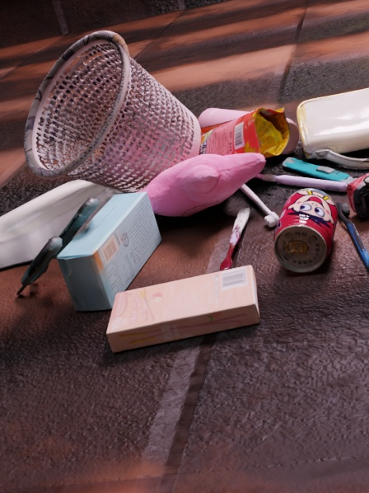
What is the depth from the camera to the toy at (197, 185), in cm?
105.0
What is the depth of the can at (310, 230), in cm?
86.6
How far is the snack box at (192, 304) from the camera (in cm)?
80.6
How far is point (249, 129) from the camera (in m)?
1.214
